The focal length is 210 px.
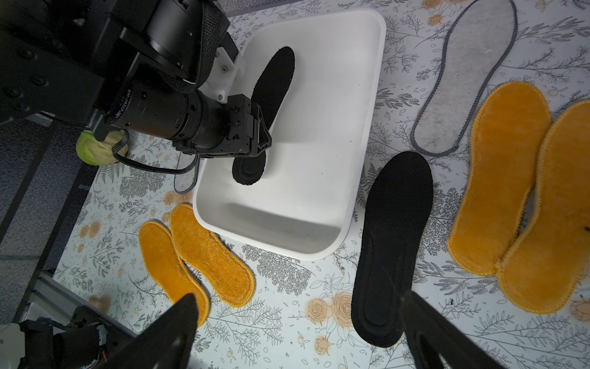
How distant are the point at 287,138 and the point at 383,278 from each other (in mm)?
253

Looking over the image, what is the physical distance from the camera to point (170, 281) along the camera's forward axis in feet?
1.236

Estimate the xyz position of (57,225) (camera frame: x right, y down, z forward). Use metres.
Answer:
(-0.635, 0.102, 0.557)

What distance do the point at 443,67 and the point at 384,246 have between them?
26.8 centimetres

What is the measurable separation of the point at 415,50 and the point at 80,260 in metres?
0.817

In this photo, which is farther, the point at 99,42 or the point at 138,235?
the point at 138,235

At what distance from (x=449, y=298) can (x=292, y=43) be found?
1.455 feet

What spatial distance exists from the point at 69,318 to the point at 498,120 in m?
0.858

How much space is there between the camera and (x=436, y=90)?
30.8cm

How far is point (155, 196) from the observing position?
1.533ft

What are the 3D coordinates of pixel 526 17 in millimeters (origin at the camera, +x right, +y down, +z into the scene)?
(330, -222, 293)

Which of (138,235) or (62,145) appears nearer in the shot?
(138,235)

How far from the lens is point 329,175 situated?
33.1cm

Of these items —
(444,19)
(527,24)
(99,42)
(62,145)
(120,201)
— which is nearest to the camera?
(99,42)

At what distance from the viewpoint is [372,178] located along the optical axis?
310 millimetres

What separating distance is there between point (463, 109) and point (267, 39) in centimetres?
34.4

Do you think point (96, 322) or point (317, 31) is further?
point (96, 322)

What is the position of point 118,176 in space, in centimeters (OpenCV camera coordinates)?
(-45.2, -1.8, 53.4)

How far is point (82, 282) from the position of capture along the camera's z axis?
472 mm

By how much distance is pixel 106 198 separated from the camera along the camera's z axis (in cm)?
53.0

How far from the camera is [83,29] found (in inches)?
5.68

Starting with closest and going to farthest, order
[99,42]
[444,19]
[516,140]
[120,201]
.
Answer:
1. [99,42]
2. [516,140]
3. [444,19]
4. [120,201]

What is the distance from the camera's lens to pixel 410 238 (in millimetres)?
266
